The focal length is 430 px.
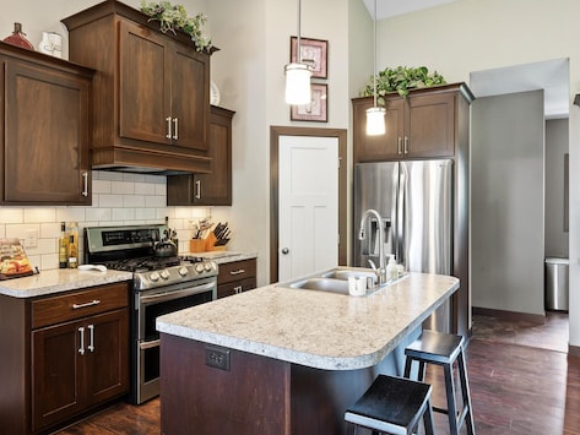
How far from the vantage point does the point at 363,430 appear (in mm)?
2132

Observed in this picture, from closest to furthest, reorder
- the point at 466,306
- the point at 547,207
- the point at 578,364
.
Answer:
the point at 578,364 < the point at 466,306 < the point at 547,207

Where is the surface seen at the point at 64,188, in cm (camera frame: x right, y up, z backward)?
(-153, 20, -294)

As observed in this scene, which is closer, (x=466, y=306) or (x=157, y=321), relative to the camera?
(x=157, y=321)

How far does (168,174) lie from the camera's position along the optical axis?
3.92 metres

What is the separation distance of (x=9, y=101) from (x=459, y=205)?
3638mm

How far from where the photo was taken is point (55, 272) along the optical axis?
9.82ft

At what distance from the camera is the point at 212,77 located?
14.4ft

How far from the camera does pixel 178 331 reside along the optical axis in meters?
1.65

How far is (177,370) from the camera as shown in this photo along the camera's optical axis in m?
1.72

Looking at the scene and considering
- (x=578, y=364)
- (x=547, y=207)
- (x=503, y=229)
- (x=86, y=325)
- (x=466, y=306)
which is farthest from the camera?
(x=547, y=207)

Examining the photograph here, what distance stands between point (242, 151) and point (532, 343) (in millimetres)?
3552

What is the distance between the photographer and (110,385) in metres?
2.87

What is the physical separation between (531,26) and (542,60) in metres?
0.38

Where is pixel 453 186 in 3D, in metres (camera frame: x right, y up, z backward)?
(1.52, 0.29, -4.00)

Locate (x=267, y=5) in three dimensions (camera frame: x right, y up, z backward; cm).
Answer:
(-21, 200, -407)

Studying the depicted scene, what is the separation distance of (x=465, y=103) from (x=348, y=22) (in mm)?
1447

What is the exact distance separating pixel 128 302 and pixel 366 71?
3.51 metres

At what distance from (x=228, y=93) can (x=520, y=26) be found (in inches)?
117

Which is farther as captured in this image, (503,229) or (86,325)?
(503,229)

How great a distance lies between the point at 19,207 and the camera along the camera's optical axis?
2.87 meters

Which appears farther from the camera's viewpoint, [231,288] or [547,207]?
[547,207]

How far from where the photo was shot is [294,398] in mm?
1503
